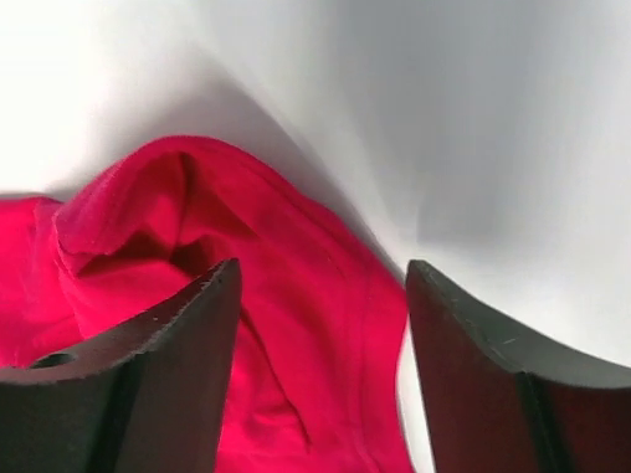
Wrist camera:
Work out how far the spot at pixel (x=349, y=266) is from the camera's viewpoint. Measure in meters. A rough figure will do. The spot at pixel (x=349, y=266) sits about 0.19 m away.
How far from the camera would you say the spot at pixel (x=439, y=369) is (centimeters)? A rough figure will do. Depth: 11 cm.
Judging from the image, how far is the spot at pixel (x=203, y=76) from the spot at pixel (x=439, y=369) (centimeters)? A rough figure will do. Roughly 14 cm.
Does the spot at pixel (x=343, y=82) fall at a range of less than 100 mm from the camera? no
